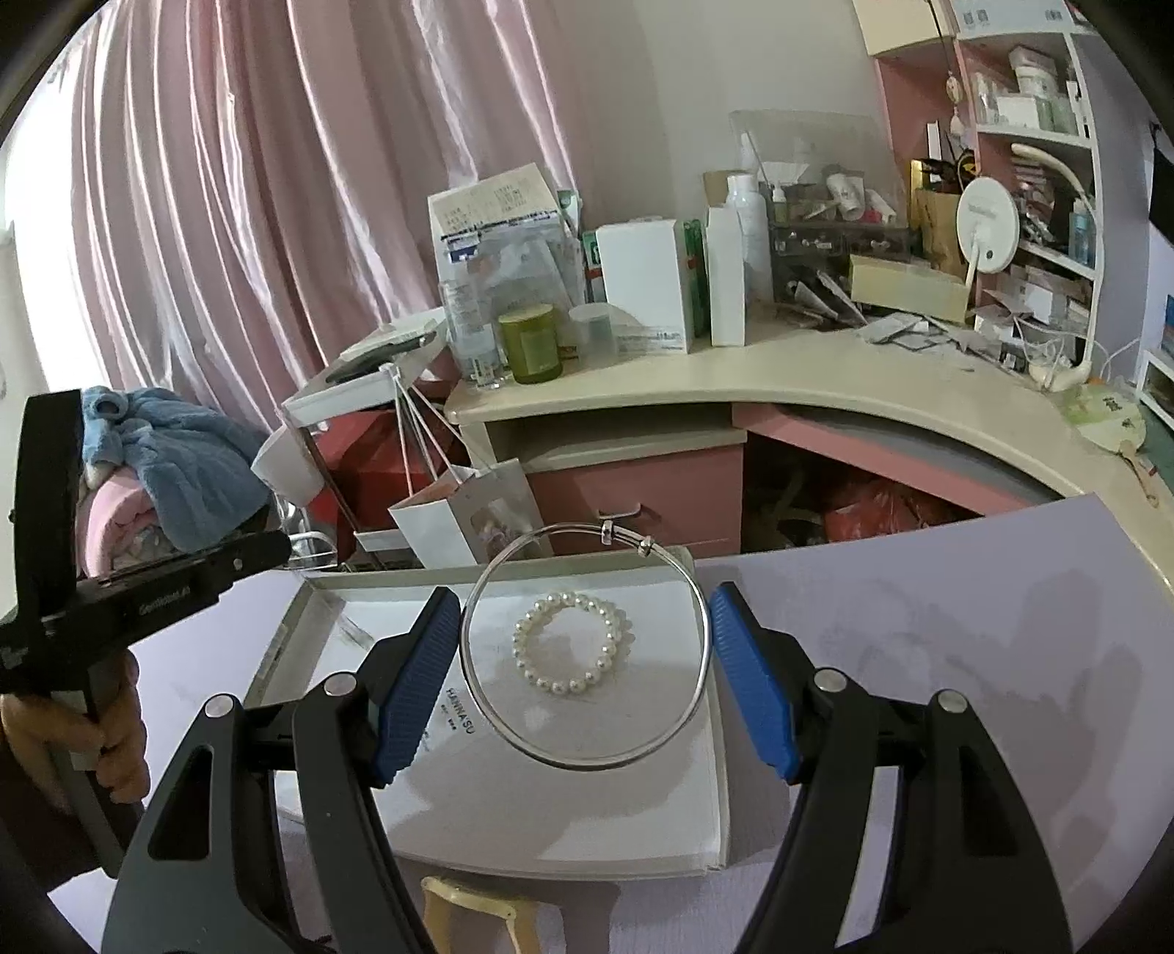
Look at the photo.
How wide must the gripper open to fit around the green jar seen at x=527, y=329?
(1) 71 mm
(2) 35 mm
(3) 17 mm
1
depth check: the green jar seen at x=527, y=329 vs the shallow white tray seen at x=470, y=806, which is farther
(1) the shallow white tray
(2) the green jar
2
